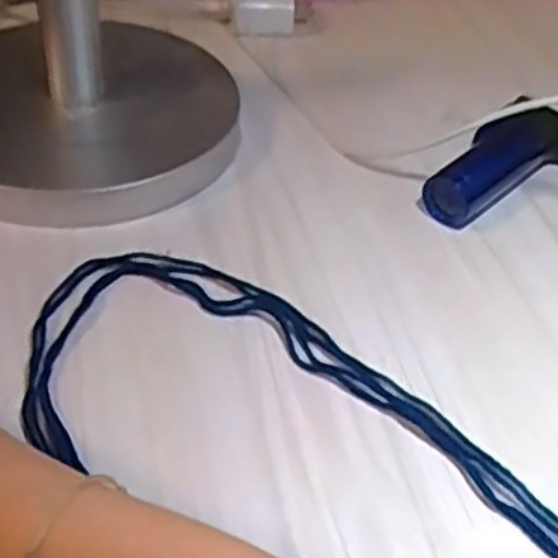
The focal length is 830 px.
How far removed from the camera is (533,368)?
36.2cm

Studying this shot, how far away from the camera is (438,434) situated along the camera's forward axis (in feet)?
1.07

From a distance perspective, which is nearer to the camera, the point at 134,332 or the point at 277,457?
the point at 277,457

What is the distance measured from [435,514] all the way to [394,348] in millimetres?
80

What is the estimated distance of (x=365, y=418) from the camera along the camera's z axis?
0.34 metres

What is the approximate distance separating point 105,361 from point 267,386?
6.8 cm

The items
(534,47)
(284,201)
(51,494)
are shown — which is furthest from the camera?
(534,47)

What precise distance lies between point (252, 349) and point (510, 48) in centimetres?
35.9

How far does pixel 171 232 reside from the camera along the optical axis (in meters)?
0.42

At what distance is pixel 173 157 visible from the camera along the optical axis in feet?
1.37

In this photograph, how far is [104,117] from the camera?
0.44m

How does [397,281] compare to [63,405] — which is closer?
[63,405]

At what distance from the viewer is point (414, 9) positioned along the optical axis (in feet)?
2.04

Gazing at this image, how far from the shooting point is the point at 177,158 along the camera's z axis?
417 mm

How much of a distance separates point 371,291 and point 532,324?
0.07 m

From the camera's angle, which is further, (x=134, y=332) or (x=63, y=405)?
(x=134, y=332)

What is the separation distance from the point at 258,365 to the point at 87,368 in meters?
0.07

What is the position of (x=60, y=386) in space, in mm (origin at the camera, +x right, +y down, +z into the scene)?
(-86, 42, 331)

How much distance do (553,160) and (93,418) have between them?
290mm

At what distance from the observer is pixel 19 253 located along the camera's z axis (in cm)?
40.2

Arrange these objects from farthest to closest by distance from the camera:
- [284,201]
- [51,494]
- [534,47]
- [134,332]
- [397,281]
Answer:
[534,47] > [284,201] > [397,281] > [134,332] > [51,494]

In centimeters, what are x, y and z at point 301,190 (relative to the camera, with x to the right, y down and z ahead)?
(1.2, -4.8, 44.7)

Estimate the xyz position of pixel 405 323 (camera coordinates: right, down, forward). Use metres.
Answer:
(0.057, 0.020, 0.376)
